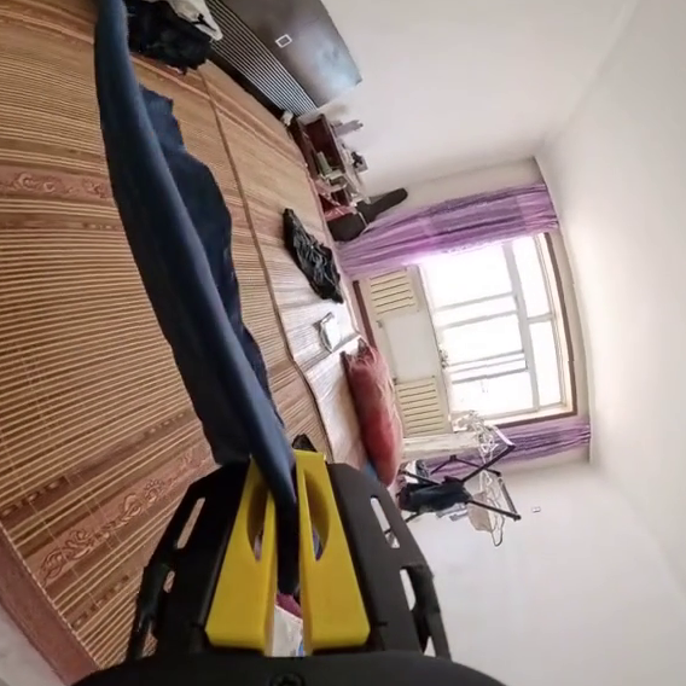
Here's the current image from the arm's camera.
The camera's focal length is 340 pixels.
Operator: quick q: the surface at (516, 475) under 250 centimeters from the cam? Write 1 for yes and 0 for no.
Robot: 0
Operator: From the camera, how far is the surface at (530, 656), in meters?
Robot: 1.65
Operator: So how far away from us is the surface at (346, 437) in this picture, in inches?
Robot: 51
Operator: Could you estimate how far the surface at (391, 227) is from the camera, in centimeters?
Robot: 420
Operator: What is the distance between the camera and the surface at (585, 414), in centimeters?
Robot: 391
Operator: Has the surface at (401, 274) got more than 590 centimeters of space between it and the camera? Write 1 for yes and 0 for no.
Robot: 0
